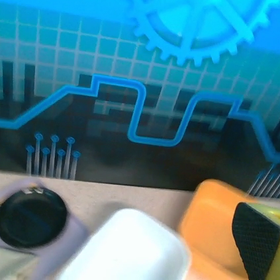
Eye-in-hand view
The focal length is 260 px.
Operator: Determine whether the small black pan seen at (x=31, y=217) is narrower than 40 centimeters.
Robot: Yes
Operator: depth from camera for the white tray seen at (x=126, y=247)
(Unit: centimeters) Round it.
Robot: 53
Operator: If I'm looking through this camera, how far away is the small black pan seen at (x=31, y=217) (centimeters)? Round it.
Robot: 53
